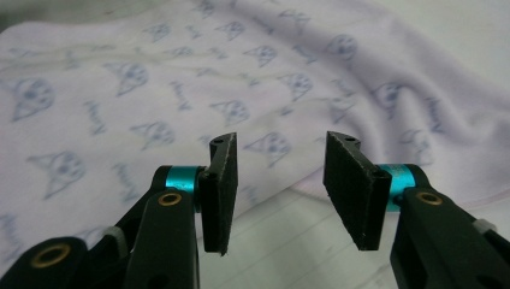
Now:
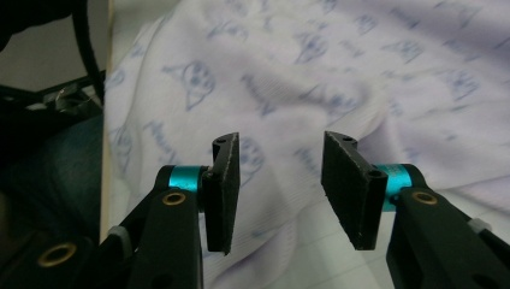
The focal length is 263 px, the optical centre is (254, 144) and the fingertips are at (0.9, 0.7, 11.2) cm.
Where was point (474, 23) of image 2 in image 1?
[306, 31]
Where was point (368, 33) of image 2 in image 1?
[235, 38]
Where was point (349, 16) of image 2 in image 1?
[222, 22]
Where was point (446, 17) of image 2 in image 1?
[288, 25]
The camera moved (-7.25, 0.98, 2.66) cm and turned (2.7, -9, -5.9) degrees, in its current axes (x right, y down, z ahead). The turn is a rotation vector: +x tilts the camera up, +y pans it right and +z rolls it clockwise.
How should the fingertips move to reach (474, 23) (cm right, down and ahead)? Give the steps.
Same point in image 1: (306, 31)
Lens distortion: small
Corrected for the turn = (306, 31) rotated by (-2.7, 9, 5.9) degrees = (360, 49)
Disparity in x = 360 - 474 = -114 px
Pixels from centre = 360 - 254 = 106 px
Depth = (focal length * move right - pixels from centre * move ahead) / disparity = (263 * (-7.25) - 106 * 2.66) / (-114) = (-1906.75 - 281.96) / (-114) = -2188.71 / (-114) = 19.2 cm
Right of the camera: about 16.2 cm
Down from the camera: about -8.9 cm
From the fingertips = (right, down, depth) - fingertips = (16.2, -8.9, 19.2) - (0.9, 0.7, 11.2) = (15.3, -9.6, 8.0) cm
Between the fingers? no
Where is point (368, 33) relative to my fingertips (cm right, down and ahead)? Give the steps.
Same point in image 1: (235, 38)
Lens distortion: small
Corrected for the turn = (235, 38) rotated by (-2.7, 9, 5.9) degrees = (287, 52)
Disparity in x = 287 - 368 = -81 px
Pixels from centre = 287 - 254 = 33 px
Depth = (focal length * move right - pixels from centre * move ahead) / disparity = (263 * (-7.25) - 33 * 2.66) / (-81) = (-1906.75 - 87.78) / (-81) = -1994.53 / (-81) = 24.6 cm
Right of the camera = (x - centre x) * depth / focal length = (368 - 254) * 24.6 / 263 = 10.7 cm
Down from the camera = (y - centre y) * depth / focal length = (33 - 144) * 24.6 / 263 = -10.4 cm
From the fingertips = (right, down, depth) - fingertips = (10.7, -10.4, 24.6) - (0.9, 0.7, 11.2) = (9.8, -11.1, 13.4) cm
Between the fingers? no
